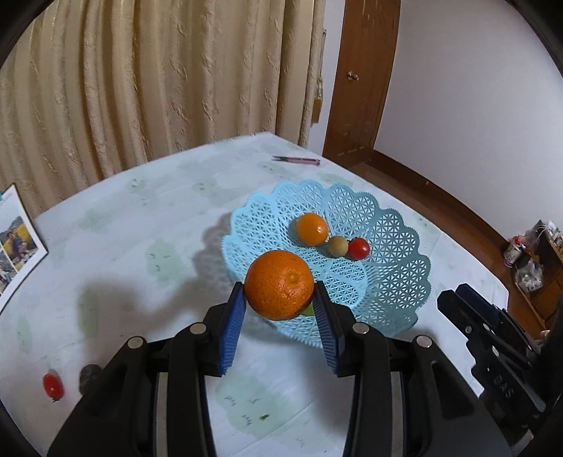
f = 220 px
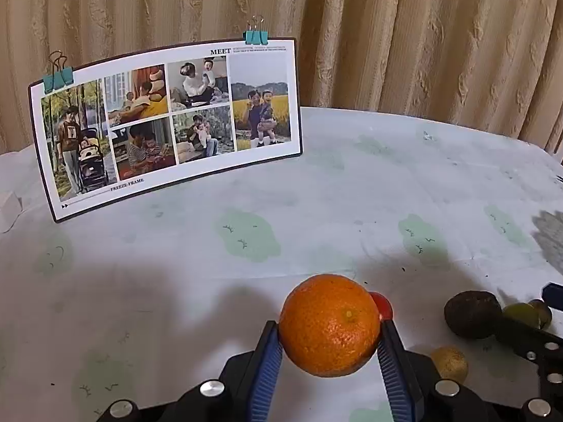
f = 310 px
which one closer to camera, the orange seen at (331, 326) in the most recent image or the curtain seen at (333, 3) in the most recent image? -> orange
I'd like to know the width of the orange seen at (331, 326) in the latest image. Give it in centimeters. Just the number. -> 3.7
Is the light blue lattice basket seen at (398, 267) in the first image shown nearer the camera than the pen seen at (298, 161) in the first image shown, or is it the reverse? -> light blue lattice basket
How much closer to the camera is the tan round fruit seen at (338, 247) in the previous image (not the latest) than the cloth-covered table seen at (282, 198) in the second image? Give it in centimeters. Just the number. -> 5.2
